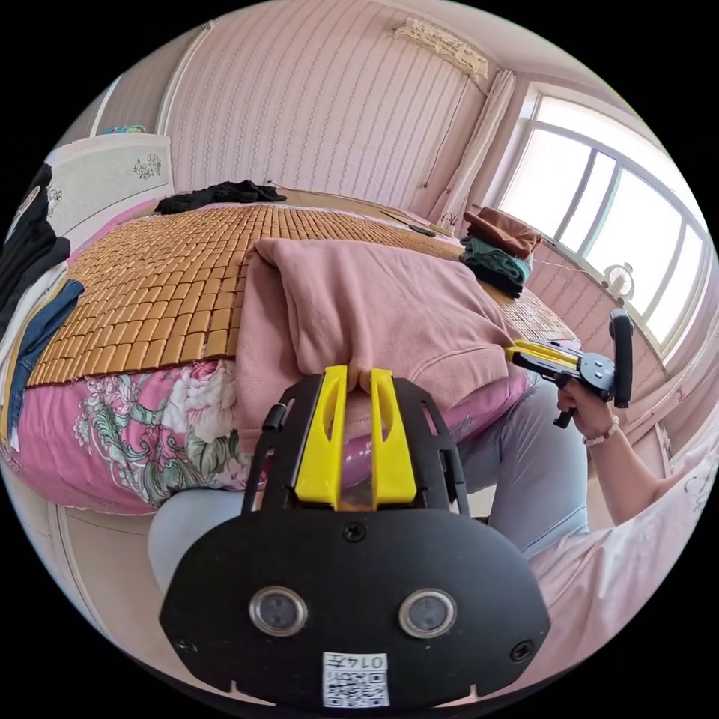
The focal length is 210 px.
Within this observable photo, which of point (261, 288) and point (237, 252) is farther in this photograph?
point (237, 252)

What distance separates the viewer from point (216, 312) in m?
0.217

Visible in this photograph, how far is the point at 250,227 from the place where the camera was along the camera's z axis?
17.94 inches

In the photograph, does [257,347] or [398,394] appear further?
[257,347]

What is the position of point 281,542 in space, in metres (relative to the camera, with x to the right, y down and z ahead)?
(-0.021, 0.046, 0.041)

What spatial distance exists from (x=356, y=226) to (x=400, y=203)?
5.743 feet

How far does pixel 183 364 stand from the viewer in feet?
0.539

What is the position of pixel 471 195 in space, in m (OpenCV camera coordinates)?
(1.205, -1.884, 1.661)

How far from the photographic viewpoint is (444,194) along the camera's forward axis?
5.865 ft

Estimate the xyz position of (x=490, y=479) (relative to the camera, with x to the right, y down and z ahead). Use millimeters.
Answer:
(308, 269, 404)

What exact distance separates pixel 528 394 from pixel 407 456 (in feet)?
1.489

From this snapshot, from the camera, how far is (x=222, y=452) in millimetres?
150

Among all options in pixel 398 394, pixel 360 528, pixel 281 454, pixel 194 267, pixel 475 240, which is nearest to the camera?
pixel 360 528

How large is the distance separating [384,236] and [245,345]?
0.739 metres

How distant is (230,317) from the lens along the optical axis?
0.716ft

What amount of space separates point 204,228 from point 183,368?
0.535 metres

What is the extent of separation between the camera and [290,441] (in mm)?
75

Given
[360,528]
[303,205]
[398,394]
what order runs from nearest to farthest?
[360,528]
[398,394]
[303,205]

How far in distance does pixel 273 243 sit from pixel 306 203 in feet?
3.305

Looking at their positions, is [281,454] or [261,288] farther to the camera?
[261,288]

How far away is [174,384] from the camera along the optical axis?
0.150m

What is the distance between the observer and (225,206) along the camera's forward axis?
63.4 centimetres

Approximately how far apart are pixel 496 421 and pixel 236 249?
67.2 cm
